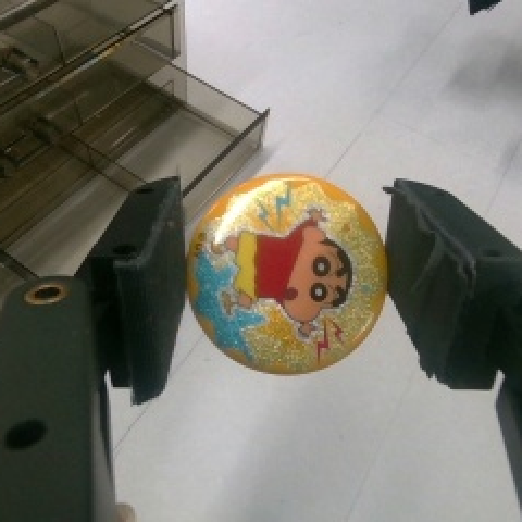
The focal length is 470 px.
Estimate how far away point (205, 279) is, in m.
0.09
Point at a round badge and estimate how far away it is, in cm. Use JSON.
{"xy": [288, 251], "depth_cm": 9.3}
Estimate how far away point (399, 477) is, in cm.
19.6
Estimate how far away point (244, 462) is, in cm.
19.3
